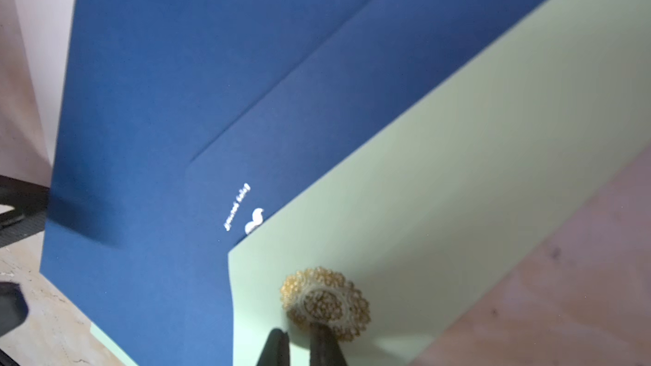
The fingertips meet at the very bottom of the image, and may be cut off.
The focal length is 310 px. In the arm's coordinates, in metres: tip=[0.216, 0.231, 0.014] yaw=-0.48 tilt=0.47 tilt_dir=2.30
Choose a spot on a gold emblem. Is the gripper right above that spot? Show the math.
Gold emblem: pixel (325, 304)
Where the gripper would land: (302, 342)
Gap right in the image ≈ 0.007 m
Gap up in the image ≈ 0.015 m
Image right, in the arm's axes = (cos(yaw), sin(yaw)) = (cos(-0.48), sin(-0.48)) = (0.887, -0.462)
Image up, in the arm's axes = (-sin(yaw), cos(yaw)) = (0.462, 0.887)
Move = gap right * image right + gap up * image up = 0.007 * (0.887, -0.462) + 0.015 * (0.462, 0.887) = (0.013, 0.010) m
Target = tip + move = (0.216, 0.231) + (0.013, 0.010) = (0.229, 0.241) m
Distance to move = sqrt(0.013^2 + 0.010^2) = 0.016 m
Lined up (within 0.02 m)? 0.016 < 0.02, so yes
